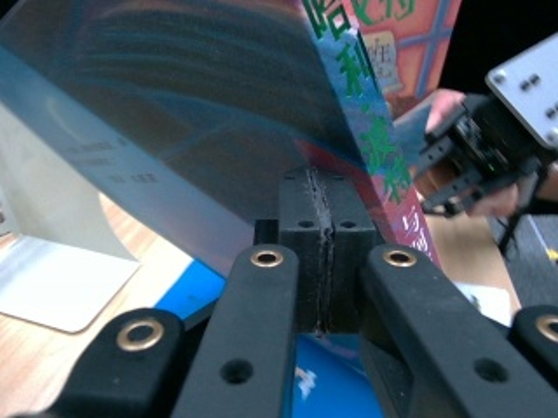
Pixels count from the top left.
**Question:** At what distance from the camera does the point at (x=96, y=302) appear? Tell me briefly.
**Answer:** Depth: 311 millimeters.

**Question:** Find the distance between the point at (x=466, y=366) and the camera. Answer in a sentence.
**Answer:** It's 49 millimeters away.

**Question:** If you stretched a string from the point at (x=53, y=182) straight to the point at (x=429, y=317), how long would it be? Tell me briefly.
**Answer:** 346 millimeters

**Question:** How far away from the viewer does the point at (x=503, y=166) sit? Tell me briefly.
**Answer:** Maybe 263 millimeters.

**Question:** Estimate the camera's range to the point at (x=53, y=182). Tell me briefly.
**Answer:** About 325 millimeters from the camera.

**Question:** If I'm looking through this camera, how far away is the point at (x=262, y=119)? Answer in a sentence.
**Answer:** It's roughly 123 millimeters from the lens.

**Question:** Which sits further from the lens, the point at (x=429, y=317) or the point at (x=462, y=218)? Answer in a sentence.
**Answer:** The point at (x=462, y=218) is the farther one.

